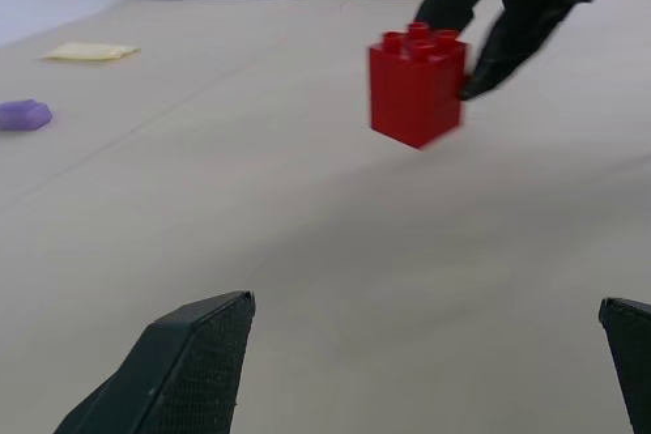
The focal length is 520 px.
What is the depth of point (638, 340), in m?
0.09
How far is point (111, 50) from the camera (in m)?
0.65
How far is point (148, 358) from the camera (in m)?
0.07
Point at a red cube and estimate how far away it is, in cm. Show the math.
Location: (418, 84)
Endpoints: (409, 145), (420, 22)
Apparent span = √((420 - 409)² + (145 - 22)²) = 123 px
Actual span ≈ 5.7 cm
Depth = focal length · actual span / apparent span = 520 · 5.7 / 123 = 24.1 cm
